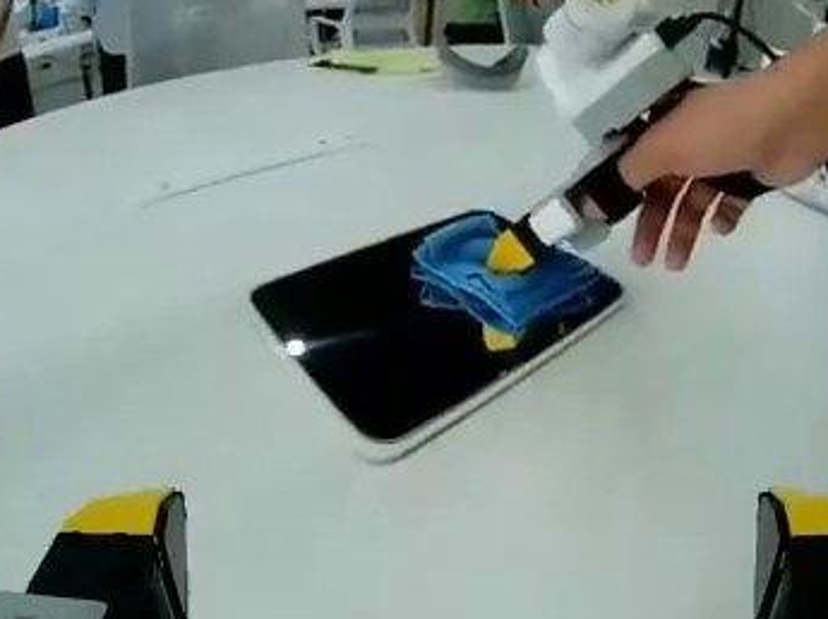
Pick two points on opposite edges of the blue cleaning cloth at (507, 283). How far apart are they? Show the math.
True size: about 11.5 cm
Edge pixels: (421, 243), (571, 313)
Size in the image = sqrt((571 - 421)^2 + (313 - 243)^2) = 166 px
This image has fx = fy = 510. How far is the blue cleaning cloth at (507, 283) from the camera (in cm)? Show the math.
Depth = focal length * true size / size in the image = 510 * 11.5 / 166 = 35.3 cm
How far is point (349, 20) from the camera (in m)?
2.461
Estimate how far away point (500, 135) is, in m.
0.662
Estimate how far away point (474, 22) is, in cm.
160.3
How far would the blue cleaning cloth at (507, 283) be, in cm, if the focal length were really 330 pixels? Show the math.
Depth = focal length * true size / size in the image = 330 * 11.5 / 166 = 22.9 cm
